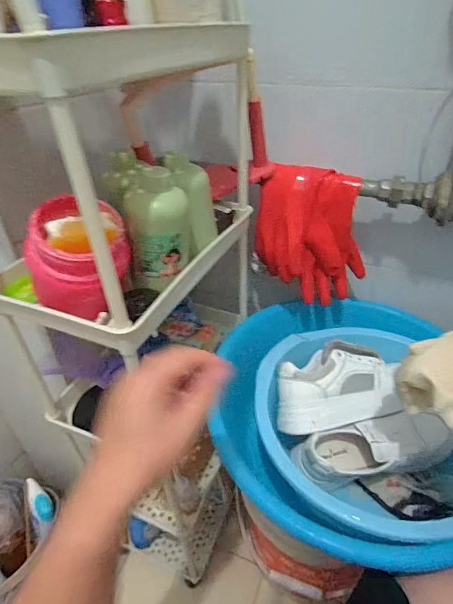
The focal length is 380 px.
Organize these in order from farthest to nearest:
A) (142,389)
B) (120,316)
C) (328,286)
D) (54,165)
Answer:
1. (328,286)
2. (54,165)
3. (120,316)
4. (142,389)

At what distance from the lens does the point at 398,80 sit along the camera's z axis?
22.27 inches

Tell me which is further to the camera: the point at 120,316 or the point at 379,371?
the point at 379,371

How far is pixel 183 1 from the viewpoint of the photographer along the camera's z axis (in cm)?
37.4

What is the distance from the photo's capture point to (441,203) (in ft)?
1.73

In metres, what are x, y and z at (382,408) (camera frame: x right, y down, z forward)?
(0.235, 0.160, 0.569)

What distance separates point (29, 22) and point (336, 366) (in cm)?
53.1

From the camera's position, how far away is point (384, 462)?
51.6 centimetres

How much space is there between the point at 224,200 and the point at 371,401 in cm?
38.2

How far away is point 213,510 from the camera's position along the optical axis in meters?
0.89

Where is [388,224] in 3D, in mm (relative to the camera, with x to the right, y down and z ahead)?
(290, -139, 670)

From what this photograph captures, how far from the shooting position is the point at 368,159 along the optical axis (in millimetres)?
635

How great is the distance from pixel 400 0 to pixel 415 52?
69mm

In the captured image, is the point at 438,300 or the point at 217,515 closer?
the point at 438,300

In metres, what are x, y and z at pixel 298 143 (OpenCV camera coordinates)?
(0.125, -0.277, 0.658)

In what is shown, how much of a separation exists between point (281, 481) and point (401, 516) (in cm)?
21.7

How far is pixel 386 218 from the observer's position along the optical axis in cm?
66.8

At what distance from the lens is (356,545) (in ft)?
1.40

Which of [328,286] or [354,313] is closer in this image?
[328,286]

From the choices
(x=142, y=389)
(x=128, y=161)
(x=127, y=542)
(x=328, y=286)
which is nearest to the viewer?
(x=142, y=389)

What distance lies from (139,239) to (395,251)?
0.49 metres

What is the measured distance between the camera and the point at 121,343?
0.37 m

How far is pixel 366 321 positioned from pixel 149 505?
532 mm
